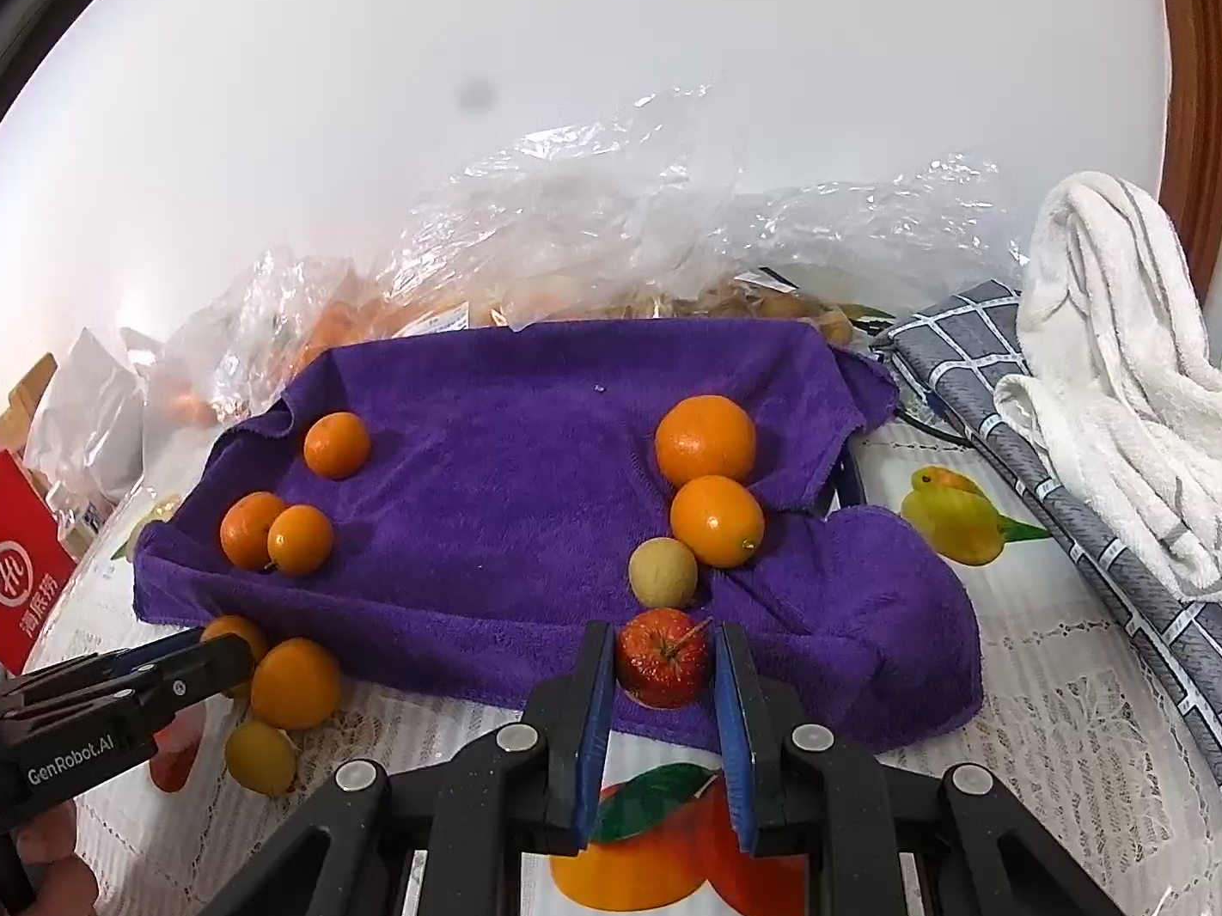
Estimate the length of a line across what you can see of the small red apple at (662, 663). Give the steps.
Real size ~ 2.3 cm
Opposite edges: (662, 608), (662, 709)
Size in pixels = 709 - 608 = 101 px
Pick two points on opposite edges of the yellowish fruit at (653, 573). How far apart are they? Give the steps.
Real size ~ 2.3 cm
Opposite edges: (628, 573), (698, 573)
Size in pixels = 698 - 628 = 70 px
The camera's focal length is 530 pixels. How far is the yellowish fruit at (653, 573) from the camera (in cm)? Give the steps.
Distance from the camera = focal length * real size / size in pixels = 530 * 2.3 / 70 = 17.4 cm
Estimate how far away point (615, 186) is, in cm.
30.0
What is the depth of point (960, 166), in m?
0.24
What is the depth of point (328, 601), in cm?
15.1
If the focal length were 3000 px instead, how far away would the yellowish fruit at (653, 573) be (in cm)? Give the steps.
Distance from the camera = focal length * real size / size in pixels = 3000 * 2.3 / 70 = 98.6 cm
